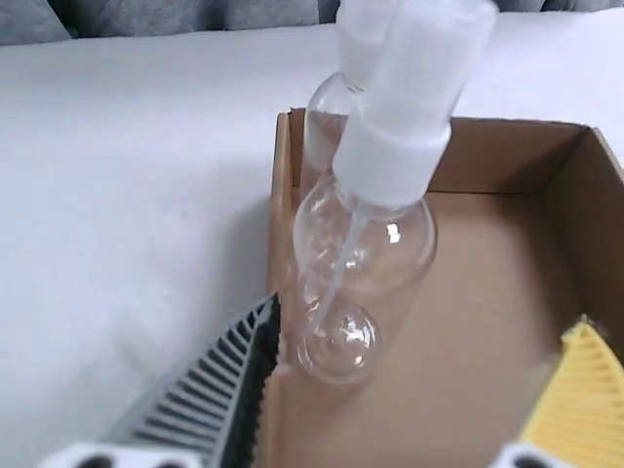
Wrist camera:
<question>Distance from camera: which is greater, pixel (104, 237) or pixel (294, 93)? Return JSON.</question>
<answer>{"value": "pixel (294, 93)"}</answer>
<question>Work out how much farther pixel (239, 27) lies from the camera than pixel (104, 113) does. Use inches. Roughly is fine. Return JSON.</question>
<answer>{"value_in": 2}</answer>
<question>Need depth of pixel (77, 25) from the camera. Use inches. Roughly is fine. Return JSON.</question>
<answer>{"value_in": 14}</answer>
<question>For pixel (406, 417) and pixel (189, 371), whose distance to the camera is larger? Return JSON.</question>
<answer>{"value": "pixel (406, 417)"}</answer>
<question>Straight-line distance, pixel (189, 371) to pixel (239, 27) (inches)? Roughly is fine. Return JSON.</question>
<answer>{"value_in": 13}</answer>
